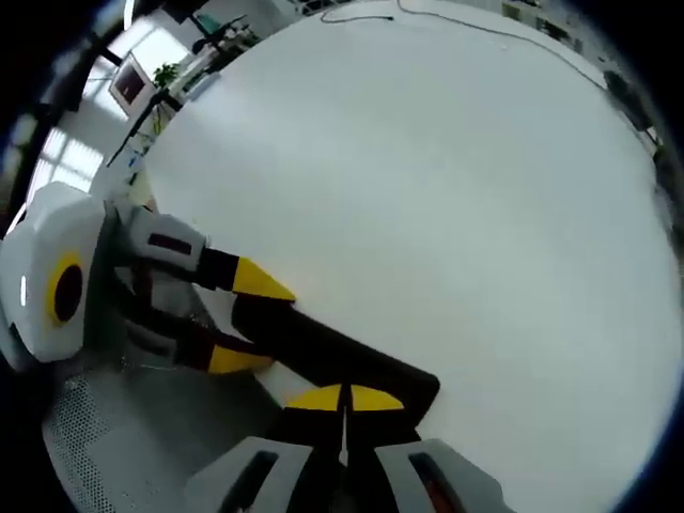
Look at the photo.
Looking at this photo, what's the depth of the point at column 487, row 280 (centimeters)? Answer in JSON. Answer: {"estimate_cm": 12.3}
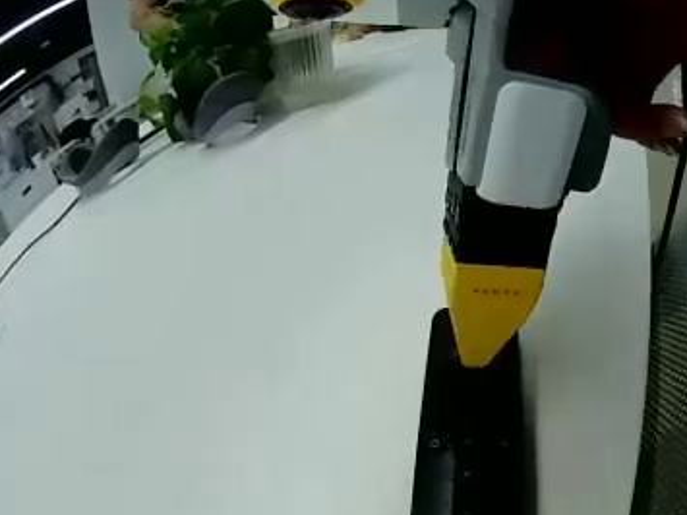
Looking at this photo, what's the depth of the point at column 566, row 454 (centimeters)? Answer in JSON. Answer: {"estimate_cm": 11.7}
